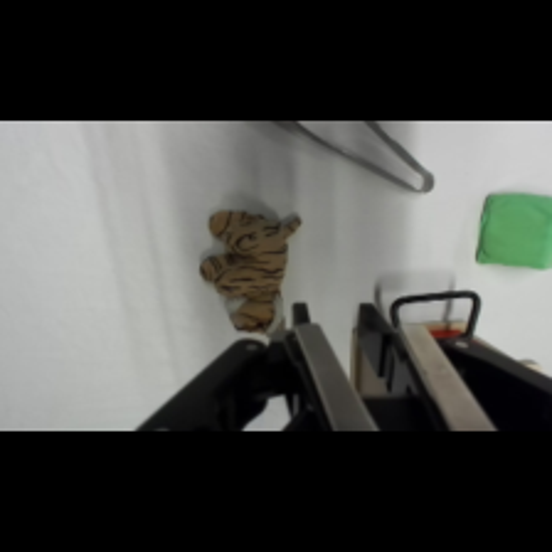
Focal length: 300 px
The clip @ (434,309) has a depth from the camera of 37.7 cm.
The range from the camera to the spot at pixel (264,146) is 31.3 cm.
The z-distance from the camera to the spot at pixel (1,287) is 32.9 cm.
The camera sees the tiger @ (252,267) at a depth of 30.1 cm.
The camera is separated from the spot at pixel (188,195) by 32.0 cm.
The spot at pixel (50,232) appears at a camera distance of 31.9 cm.
Going straight from the clip @ (434,309) to the spot at pixel (188,195) covers 32.6 cm.
The distance between the lens and the spot at pixel (30,361) is 35.5 cm.
